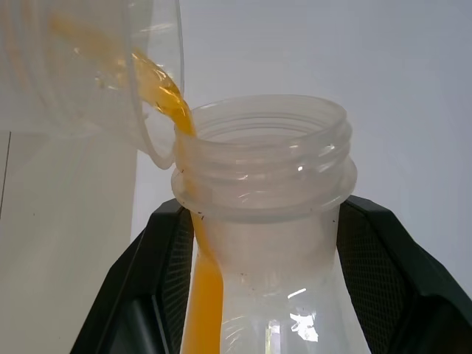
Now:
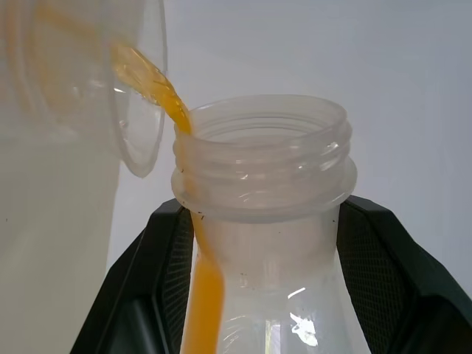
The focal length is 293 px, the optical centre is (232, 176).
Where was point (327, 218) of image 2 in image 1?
moved
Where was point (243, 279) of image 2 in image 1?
moved
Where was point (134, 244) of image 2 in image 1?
on the gripper
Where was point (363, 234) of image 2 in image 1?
on the gripper
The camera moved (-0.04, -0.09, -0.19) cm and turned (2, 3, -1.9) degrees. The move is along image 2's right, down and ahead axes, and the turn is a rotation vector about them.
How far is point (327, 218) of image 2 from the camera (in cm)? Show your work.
Match in image 1: it moved, so can't triangulate
Depth by eye ≈ 8.3 cm
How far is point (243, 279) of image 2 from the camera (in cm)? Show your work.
Match in image 1: it moved, so can't triangulate
Depth by eye ≈ 9.2 cm
